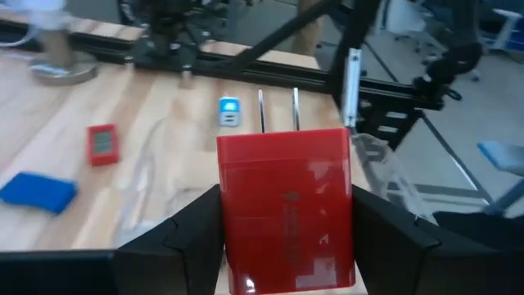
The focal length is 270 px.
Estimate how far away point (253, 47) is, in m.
0.530
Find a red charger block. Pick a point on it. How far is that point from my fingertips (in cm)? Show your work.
Where the fingertips would meet: at (288, 196), depth ≈ 11.0 cm
Red charger block: at (286, 181), depth ≈ 8.9 cm
Ahead = object depth - fingertip depth = 8.9 - 11.0 = -2.1 cm
Right of the fingertips ≈ -0.2 cm
Down from the fingertips ≈ -0.8 cm
Total distance = √(ahead² + right² + down²) = √((-2.1)² + (-0.2)² + (-0.8)²) = 2.3 cm
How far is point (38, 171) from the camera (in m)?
0.315
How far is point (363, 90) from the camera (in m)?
0.603
